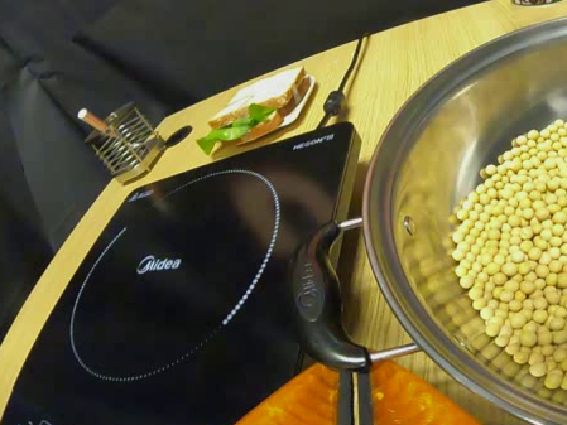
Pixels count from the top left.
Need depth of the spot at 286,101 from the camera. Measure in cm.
41.2 cm
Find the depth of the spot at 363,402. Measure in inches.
4.0 in
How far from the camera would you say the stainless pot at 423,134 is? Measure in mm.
198 mm
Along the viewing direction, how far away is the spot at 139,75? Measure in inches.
32.8 in
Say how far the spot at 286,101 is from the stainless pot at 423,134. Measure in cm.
24.0 cm
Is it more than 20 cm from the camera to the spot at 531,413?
no
